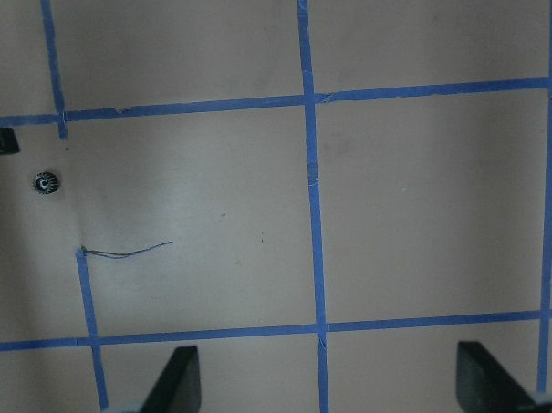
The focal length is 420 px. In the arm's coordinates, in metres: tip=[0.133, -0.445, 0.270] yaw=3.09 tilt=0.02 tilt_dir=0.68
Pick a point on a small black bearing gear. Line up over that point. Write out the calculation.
Small black bearing gear: at (46, 184)
Going straight down, the gripper lands at: (311, 227)
Offset right in the image ≈ -0.267 m
Offset up in the image ≈ 0.049 m
Image right, in the arm's axes = (cos(yaw), sin(yaw)) = (cos(3.09), sin(3.09)) = (-0.999, 0.052)
Image up, in the arm's axes = (-sin(yaw), cos(yaw)) = (-0.052, -0.999)
Move = offset right × image right + offset up × image up = -0.267 × (-0.999, 0.052) + 0.049 × (-0.052, -0.999) = (0.264, -0.063) m
Target = tip + move = (0.133, -0.445) + (0.264, -0.063) = (0.397, -0.508) m
Distance to move = √(0.264² + (-0.063)²) = 0.271 m
Lined up before moving (within 0.02 m)? 0.271 ≥ 0.02, so no
